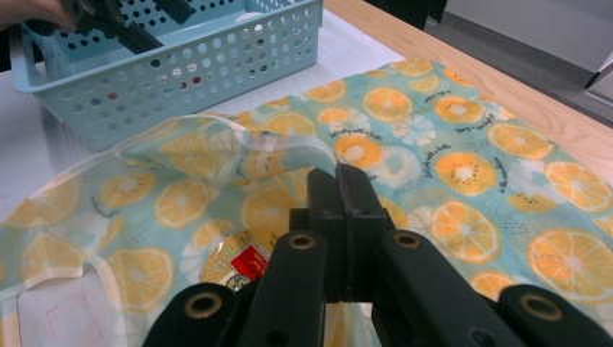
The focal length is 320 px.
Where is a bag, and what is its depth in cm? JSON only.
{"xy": [450, 180], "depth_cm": 26.6}
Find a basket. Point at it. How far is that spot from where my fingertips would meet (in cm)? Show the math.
Where the fingertips would meet: at (330, 191), depth ~ 11.2 cm
Basket: at (179, 74), depth ~ 29.7 cm
Forward = object depth - fingertip depth = 29.7 - 11.2 = 18.5 cm
Right of the fingertips ~ -12.8 cm
Down from the fingertips ~ -10.0 cm
Distance = sqrt(forward**2 + right**2 + down**2) = sqrt(18.5**2 + (-12.8)**2 + (-10.0)**2) = 24.6 cm
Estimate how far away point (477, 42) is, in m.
1.586
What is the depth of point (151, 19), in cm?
43.1
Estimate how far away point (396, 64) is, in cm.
36.8
